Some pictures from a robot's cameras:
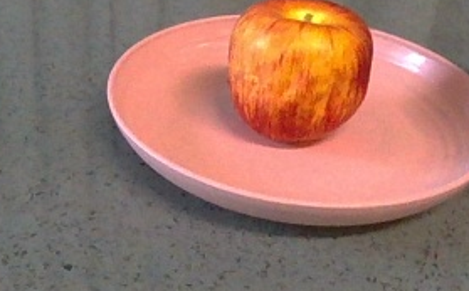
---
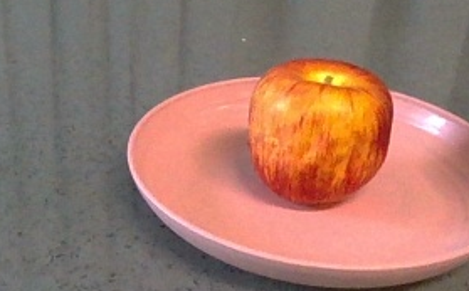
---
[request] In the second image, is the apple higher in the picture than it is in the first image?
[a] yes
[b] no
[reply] [b] no
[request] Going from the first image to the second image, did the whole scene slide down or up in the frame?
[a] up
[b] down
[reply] [b] down
